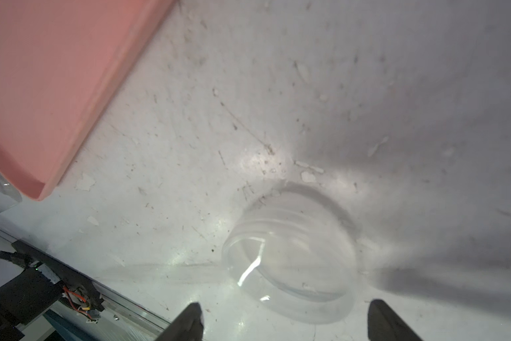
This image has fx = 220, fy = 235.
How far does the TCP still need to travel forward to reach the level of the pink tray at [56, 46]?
58 millimeters
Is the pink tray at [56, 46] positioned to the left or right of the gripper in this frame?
left
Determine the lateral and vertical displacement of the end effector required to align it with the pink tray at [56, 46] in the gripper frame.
109 millimeters left, 96 millimeters up
